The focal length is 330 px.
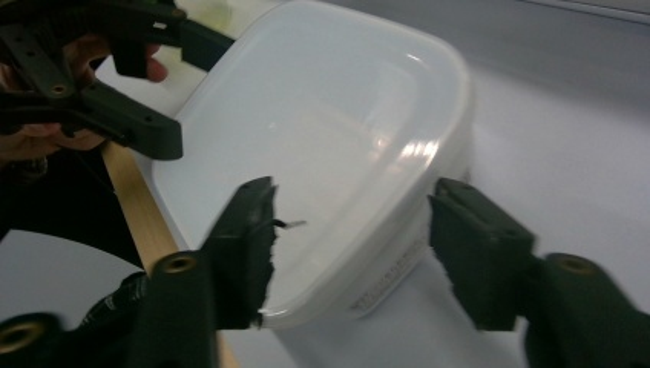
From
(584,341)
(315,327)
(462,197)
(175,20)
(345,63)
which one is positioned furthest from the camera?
(175,20)

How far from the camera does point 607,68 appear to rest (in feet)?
0.474

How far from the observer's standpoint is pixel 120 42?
202 millimetres

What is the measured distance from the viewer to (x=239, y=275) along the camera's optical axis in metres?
0.070

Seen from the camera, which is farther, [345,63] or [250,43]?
[250,43]

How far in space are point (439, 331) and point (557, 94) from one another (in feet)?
0.387

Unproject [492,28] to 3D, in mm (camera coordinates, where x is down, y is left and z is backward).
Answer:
(-85, -91, -178)

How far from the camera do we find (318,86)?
13.8 centimetres

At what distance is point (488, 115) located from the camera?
16.1 cm

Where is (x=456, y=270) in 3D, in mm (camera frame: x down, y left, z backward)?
(20, -31, -77)

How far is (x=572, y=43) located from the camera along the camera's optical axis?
0.155m

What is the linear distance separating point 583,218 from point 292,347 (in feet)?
0.450

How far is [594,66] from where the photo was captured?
0.482 feet

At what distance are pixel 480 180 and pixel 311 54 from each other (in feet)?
0.309

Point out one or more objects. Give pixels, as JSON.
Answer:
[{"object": "container", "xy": [322, 131]}]

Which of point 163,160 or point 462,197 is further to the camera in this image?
point 163,160

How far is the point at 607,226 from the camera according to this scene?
0.123 m

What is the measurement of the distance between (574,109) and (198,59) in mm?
195
